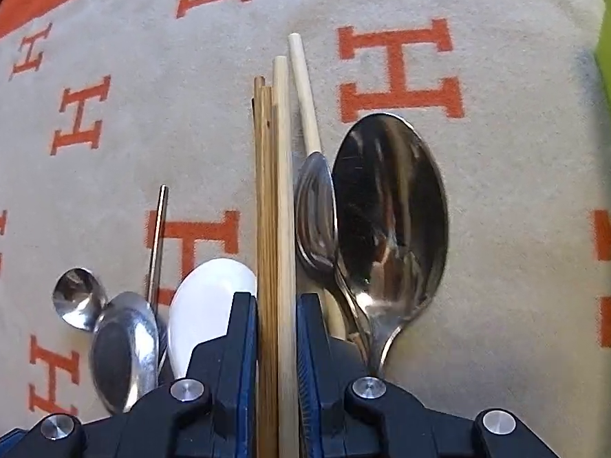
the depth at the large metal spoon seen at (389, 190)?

11.7 cm.

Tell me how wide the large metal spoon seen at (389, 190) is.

3.3 cm.

